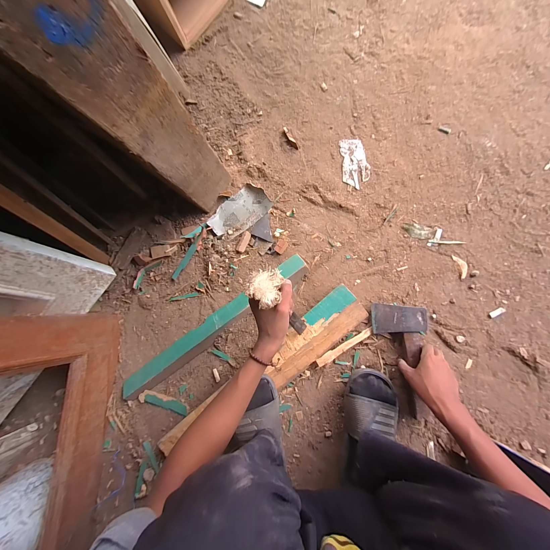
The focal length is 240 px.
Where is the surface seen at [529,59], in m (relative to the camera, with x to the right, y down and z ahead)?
(0.593, -0.501, 0.555)

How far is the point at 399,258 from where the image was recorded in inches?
22.37

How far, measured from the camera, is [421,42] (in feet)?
1.948

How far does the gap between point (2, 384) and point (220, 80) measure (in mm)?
938

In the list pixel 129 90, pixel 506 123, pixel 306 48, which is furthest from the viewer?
pixel 306 48

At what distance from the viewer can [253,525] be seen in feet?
0.572

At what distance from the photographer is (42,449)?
0.625 m

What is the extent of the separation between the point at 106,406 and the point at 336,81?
3.399ft

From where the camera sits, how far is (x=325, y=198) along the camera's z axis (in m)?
0.598

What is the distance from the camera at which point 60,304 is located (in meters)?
0.535

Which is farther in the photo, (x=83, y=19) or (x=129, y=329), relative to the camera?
(x=129, y=329)

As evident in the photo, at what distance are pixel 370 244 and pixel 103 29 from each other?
56.0 cm

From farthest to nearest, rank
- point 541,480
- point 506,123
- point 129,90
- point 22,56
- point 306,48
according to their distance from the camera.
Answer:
point 306,48
point 506,123
point 541,480
point 129,90
point 22,56

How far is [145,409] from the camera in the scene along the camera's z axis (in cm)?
61.0

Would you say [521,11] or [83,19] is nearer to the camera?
[83,19]

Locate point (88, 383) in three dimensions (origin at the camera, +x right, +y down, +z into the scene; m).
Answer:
(-0.437, 0.255, 0.558)

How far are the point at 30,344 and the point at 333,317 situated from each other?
0.603m

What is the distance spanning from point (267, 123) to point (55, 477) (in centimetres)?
96.2

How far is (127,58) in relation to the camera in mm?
282

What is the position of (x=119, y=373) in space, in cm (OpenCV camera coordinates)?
(-41.2, 26.2, 63.2)

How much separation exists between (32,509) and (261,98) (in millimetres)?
1115

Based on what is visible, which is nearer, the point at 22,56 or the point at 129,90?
the point at 22,56

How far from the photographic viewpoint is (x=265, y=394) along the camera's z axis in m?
0.506
